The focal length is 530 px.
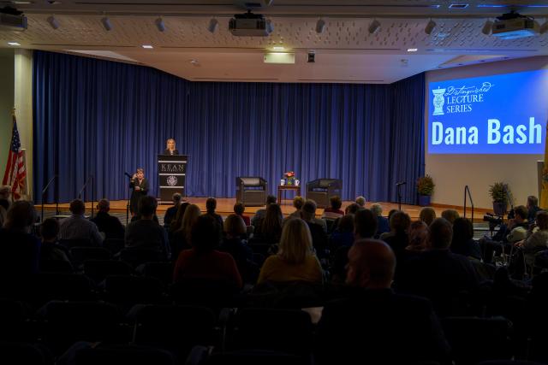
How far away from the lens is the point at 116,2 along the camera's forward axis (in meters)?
8.15

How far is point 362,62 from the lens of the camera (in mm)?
13750

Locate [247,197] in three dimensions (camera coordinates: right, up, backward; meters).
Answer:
(-0.69, -0.39, -14.10)

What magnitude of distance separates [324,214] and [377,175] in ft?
33.8

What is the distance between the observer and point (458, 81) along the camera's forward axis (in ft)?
46.9

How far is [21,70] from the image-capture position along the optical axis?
12.6m

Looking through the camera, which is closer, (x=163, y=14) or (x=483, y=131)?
(x=163, y=14)

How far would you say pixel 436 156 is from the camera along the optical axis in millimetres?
15242

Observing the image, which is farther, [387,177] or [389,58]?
[387,177]

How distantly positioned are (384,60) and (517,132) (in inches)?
143

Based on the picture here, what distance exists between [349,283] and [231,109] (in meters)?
16.0

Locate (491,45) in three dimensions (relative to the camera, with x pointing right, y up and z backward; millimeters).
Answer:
(4190, 2634, -10227)

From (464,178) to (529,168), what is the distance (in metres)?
2.07

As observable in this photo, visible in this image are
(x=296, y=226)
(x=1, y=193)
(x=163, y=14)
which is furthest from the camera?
(x=163, y=14)

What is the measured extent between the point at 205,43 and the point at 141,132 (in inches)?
260

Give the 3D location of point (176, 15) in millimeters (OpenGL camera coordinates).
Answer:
(-1592, 2735, -8711)

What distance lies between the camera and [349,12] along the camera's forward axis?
330 inches

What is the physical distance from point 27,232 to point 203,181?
14283mm

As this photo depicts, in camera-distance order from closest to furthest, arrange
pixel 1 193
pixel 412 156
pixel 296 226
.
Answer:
pixel 296 226 → pixel 1 193 → pixel 412 156

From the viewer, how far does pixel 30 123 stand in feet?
42.3

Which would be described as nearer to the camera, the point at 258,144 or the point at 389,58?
the point at 389,58

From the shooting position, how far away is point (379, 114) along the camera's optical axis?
57.0ft

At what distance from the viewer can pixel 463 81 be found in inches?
555
